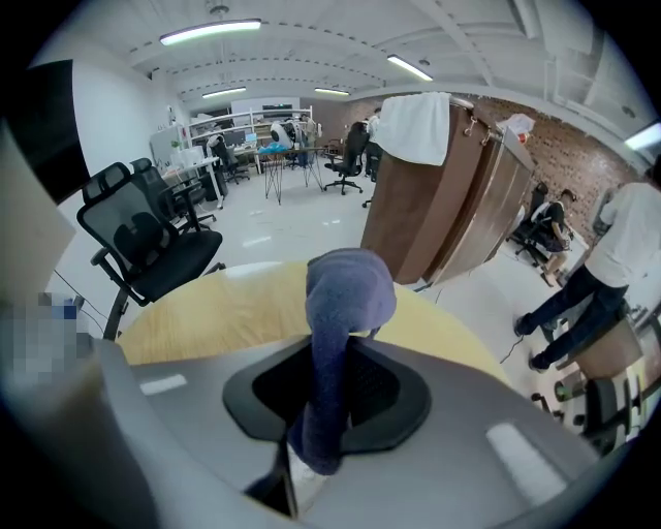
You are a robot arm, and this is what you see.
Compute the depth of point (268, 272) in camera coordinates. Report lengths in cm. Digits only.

23.4

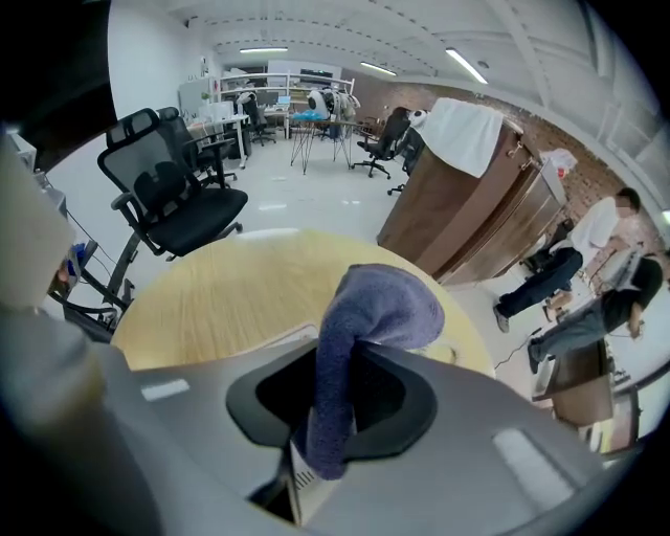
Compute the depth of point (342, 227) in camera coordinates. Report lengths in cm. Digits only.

146.0

